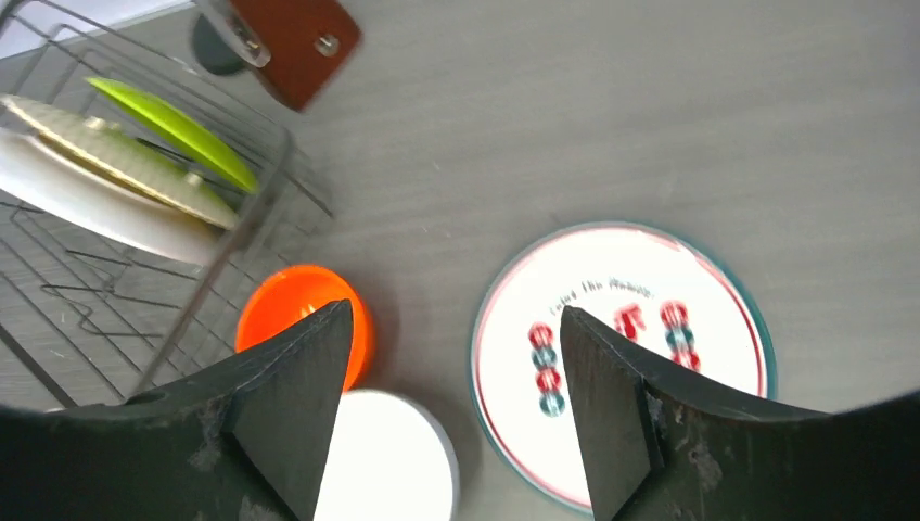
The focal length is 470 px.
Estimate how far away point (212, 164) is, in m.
0.36
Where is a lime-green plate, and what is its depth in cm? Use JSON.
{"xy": [151, 111], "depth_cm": 33.8}
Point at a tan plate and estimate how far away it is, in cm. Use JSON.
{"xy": [136, 165], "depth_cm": 33.7}
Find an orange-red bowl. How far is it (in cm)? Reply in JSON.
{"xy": [302, 288], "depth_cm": 37.3}
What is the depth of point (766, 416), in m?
0.06
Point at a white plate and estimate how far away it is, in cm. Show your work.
Position in the image: (42, 179)
Opposite edges: (87, 229), (111, 182)
Apparent size = sqrt((111 - 87)^2 + (229 - 182)^2) = 53 px
Physical size ≈ 3.6 cm
Distance from the camera = focal length * physical size / apparent size = 470 * 3.6 / 53 = 31.9 cm
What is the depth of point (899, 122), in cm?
32.4
